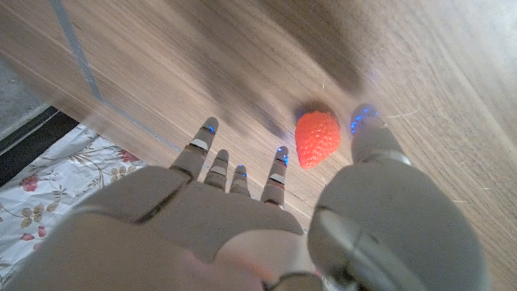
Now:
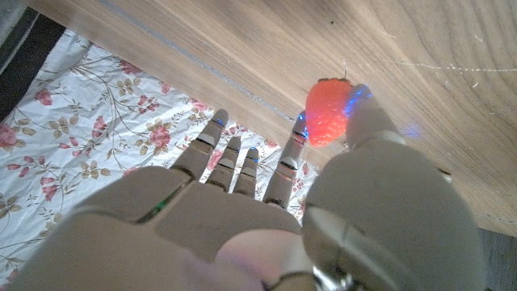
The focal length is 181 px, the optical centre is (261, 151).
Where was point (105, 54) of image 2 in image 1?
[108, 144]
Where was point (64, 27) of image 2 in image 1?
[77, 122]
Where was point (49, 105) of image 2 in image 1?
[32, 191]
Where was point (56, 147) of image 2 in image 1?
[18, 239]
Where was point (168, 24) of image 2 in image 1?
[176, 135]
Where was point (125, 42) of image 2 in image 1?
[132, 139]
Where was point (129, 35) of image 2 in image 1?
[137, 136]
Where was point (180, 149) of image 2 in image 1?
hidden
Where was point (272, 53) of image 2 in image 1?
[263, 165]
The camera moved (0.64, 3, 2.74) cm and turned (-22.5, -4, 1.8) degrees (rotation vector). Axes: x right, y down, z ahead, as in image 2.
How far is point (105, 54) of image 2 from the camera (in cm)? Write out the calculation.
Same point in image 1: (108, 144)
Lens distortion: small, but non-square pixels can throw off triangulation
Depth ≈ 49.7 cm
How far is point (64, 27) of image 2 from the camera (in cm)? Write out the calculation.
Same point in image 1: (77, 122)
Lens distortion: small, but non-square pixels can throw off triangulation
Depth ≈ 46.1 cm
